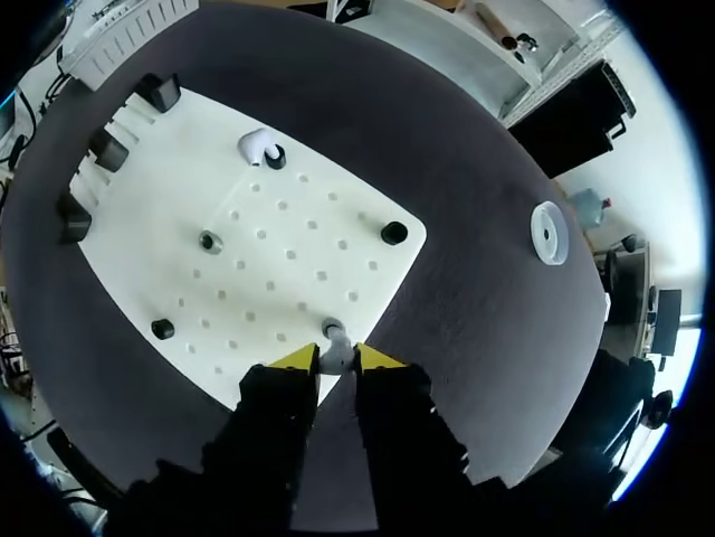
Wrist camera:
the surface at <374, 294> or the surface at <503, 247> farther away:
The surface at <503, 247>
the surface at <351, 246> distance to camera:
13 cm
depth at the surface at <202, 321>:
11 cm
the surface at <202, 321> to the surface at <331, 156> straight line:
13 cm
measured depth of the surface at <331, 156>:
14 cm
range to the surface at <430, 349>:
14 cm
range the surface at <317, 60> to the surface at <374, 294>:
20 cm
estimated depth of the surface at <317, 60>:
15 cm
